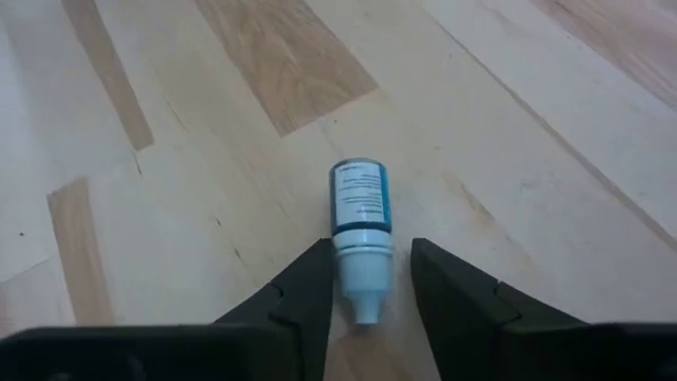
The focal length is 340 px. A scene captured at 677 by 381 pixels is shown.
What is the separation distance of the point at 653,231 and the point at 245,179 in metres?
0.136

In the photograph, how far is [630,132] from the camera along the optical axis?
0.409ft

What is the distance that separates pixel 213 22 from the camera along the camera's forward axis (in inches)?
6.29

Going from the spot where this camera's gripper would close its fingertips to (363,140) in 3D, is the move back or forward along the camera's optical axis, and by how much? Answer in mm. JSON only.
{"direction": "forward", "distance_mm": 20}

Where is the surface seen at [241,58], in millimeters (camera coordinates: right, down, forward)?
(-43, -58, 149)

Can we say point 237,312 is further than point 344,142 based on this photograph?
No

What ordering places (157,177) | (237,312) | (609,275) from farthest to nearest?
1. (157,177)
2. (609,275)
3. (237,312)

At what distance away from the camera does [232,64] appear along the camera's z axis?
148 mm

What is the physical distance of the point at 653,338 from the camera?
0.115 feet

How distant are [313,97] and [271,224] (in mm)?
55

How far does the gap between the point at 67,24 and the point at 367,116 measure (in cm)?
15.5

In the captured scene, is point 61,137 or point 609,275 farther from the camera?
point 61,137

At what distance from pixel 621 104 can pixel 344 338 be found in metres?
0.134

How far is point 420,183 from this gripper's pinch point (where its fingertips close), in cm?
3.0

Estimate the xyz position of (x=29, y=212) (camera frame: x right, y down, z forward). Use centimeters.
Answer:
(-11.2, 0.7, 12.3)

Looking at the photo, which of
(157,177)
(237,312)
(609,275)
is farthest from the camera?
(157,177)

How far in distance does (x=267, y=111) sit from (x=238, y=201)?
0.039m

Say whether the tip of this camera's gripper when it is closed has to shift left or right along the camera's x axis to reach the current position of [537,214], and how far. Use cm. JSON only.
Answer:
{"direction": "right", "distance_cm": 5.5}

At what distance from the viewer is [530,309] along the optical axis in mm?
62

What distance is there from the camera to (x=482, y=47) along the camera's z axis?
14.5 cm

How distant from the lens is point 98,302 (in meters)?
0.109

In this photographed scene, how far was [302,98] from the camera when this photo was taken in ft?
0.454

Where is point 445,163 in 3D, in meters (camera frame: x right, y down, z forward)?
(0.038, -0.010, 0.123)

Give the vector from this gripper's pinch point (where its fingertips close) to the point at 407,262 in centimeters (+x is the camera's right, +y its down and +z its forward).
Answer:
(1.1, 0.4, 0.0)

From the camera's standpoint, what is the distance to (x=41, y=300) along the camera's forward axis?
0.110 metres

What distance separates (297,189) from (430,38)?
89 mm
